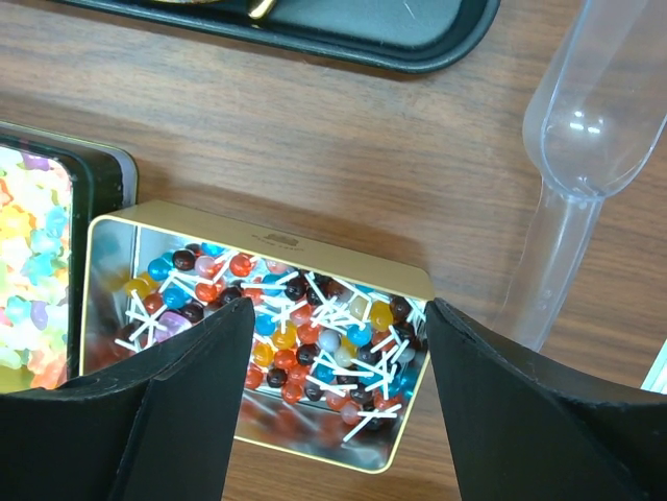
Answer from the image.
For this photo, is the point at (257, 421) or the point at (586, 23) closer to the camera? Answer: The nearer one is the point at (586, 23).
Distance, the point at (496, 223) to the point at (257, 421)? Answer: My estimate is 19.1 centimetres.
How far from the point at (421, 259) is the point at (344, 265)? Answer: I'd say 5.6 centimetres.
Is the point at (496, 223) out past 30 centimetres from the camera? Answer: no
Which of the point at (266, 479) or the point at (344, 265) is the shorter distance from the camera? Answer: I'd say the point at (344, 265).
